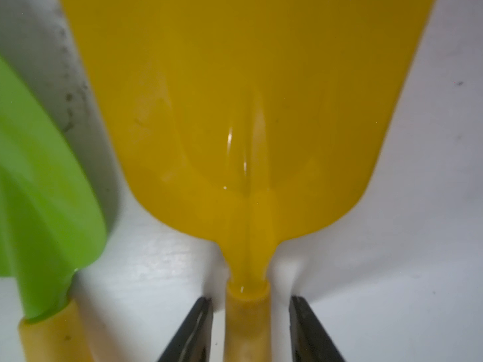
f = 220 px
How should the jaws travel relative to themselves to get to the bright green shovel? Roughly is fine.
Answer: 8 centimetres to the left / 4 centimetres up / 0 centimetres back
